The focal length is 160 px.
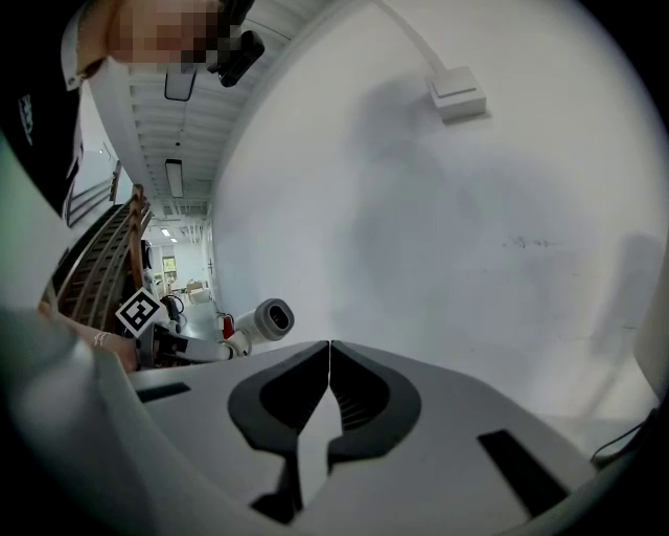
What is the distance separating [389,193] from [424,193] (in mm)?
73

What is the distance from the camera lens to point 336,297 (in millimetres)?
443

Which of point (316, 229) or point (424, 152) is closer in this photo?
point (424, 152)

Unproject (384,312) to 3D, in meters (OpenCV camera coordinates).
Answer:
(0.115, 0.103, 0.339)

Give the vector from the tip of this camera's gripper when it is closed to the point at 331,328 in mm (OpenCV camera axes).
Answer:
(3, 138, 366)

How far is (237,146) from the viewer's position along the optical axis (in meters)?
1.186

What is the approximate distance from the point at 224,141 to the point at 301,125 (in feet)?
8.797

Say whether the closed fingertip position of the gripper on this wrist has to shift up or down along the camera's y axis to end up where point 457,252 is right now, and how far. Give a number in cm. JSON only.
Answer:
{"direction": "up", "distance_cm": 7.7}

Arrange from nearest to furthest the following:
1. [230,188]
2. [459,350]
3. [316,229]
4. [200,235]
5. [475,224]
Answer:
1. [475,224]
2. [459,350]
3. [316,229]
4. [230,188]
5. [200,235]

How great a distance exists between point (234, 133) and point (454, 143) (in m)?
2.267

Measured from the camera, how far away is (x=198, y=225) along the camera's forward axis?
4.640 metres

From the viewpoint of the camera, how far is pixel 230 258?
1.522m

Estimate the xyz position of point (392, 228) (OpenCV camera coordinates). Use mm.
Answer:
(121, -78, 305)

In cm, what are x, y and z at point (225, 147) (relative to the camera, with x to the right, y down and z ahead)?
(-170.4, -189.1, 184.3)

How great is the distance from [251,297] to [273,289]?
452 mm

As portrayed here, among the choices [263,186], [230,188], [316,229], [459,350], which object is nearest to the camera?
[459,350]

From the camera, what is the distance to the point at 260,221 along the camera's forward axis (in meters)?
0.790

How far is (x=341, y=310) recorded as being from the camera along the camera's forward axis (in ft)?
1.424

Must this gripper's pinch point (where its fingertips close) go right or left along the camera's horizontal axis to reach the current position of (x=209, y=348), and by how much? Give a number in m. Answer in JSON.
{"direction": "left", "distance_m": 0.173}

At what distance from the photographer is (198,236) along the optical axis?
4.698 metres

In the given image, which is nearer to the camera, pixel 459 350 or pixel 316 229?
pixel 459 350

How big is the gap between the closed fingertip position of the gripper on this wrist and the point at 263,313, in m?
0.174

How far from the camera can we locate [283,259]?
2.090ft

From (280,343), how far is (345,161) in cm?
87.3

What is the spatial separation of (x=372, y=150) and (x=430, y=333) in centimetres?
41.1

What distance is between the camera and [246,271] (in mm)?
1089

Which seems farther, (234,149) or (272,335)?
(234,149)
